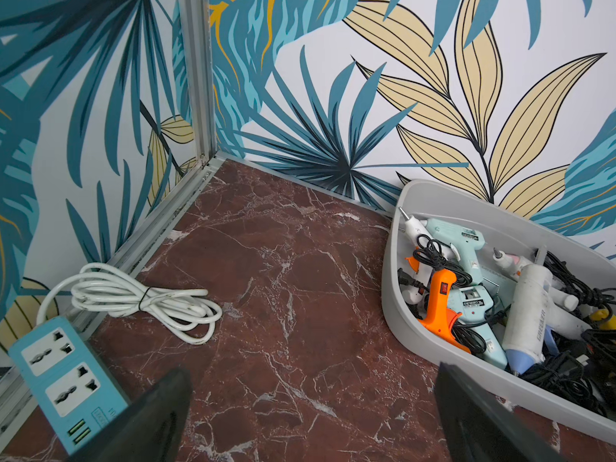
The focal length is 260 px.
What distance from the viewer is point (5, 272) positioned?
0.277 meters

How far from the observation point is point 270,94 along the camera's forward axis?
0.485 metres

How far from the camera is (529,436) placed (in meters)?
0.062

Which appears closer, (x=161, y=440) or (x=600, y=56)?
(x=161, y=440)

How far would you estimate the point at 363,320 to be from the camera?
0.403 meters

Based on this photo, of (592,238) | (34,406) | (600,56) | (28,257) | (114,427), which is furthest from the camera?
(592,238)

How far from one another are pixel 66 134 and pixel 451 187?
60.2 cm

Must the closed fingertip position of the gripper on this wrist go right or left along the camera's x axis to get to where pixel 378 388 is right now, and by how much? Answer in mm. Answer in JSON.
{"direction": "right", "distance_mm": 94}

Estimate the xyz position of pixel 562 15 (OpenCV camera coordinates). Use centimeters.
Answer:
(33.1, -26.2, 32.8)

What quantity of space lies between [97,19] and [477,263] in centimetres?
59.4

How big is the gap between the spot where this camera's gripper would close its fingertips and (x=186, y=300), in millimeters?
283

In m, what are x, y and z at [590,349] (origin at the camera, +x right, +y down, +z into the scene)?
(0.412, 0.162, 0.370)

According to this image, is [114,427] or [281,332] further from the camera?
[281,332]

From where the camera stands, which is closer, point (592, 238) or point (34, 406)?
point (34, 406)

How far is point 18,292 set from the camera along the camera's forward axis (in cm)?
29.8

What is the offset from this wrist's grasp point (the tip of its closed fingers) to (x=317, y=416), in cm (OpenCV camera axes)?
(1.0, 16.1, 22.0)

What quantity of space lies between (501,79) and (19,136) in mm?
601

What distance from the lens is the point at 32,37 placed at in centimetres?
23.6

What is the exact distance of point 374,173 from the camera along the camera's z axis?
0.541 metres

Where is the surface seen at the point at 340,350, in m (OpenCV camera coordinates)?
(0.047, 0.159, 0.368)

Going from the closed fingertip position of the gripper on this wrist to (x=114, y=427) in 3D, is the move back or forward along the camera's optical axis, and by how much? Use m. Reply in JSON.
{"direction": "back", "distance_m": 0.029}

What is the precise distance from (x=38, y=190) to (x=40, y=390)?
190 millimetres

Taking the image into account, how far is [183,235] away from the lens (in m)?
0.423

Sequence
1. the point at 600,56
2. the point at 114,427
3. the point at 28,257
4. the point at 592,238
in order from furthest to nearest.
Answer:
the point at 592,238 → the point at 600,56 → the point at 28,257 → the point at 114,427

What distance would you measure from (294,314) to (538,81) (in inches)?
19.18

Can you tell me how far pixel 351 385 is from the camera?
1.130 ft

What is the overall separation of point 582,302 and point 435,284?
33.7 centimetres
